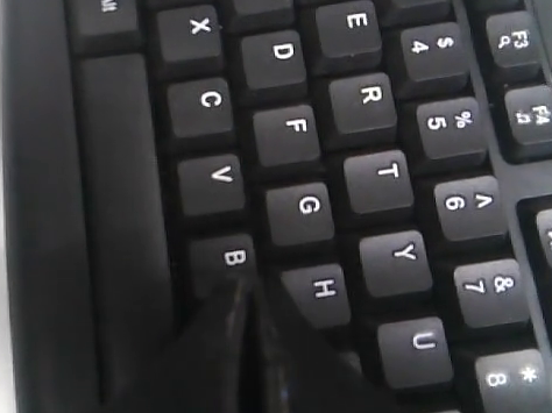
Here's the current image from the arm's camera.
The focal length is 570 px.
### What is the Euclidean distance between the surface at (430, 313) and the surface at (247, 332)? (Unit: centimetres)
Somewhere around 5 centimeters.

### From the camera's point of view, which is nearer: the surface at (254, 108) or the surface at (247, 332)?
It's the surface at (247, 332).

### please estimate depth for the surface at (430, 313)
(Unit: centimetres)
Around 13 centimeters.

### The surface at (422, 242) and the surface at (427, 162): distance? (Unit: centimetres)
About 2 centimeters apart.

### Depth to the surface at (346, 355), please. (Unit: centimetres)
I'd say 12 centimeters.

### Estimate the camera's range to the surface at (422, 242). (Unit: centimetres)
It's roughly 13 centimeters from the lens.

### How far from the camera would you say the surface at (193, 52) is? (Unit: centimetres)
It's about 13 centimeters away.

